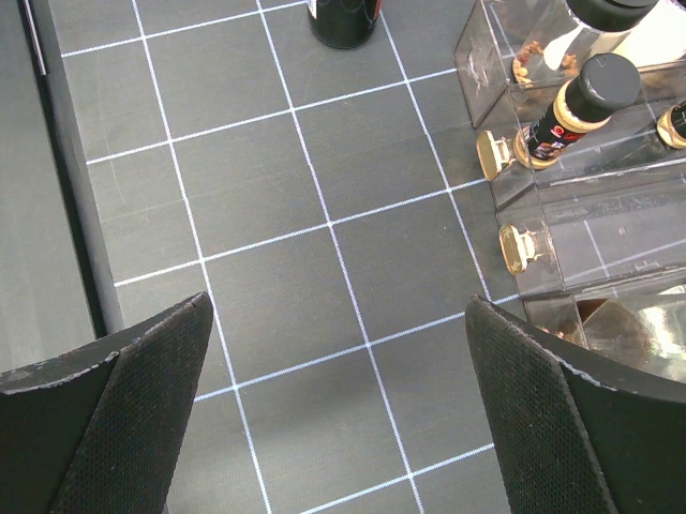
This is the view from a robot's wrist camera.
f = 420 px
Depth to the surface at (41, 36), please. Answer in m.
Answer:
0.371 metres.
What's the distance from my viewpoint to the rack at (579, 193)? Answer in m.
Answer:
0.358 metres.
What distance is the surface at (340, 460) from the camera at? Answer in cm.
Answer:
31.9 centimetres.
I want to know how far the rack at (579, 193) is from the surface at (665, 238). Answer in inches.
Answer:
3.7 inches.
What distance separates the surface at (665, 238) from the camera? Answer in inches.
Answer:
14.6 inches.
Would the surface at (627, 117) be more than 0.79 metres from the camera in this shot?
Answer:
Nope.
